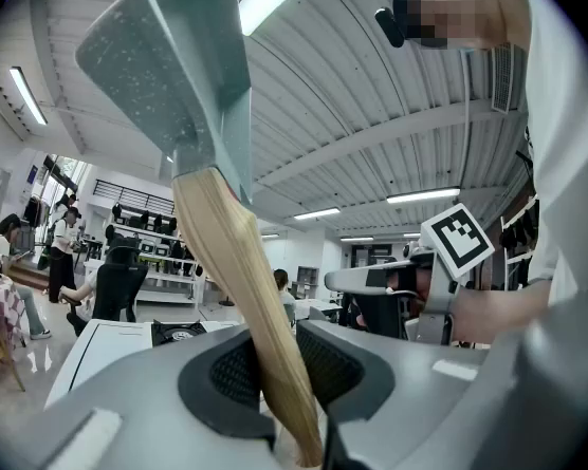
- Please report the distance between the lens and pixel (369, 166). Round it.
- Around 2.4 meters
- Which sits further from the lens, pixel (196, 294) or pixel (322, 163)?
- Pixel (196, 294)
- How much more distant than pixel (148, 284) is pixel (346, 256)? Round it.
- Around 2.9 meters
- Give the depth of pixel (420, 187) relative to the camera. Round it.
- Around 2.7 meters
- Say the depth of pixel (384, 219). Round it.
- Around 4.4 meters
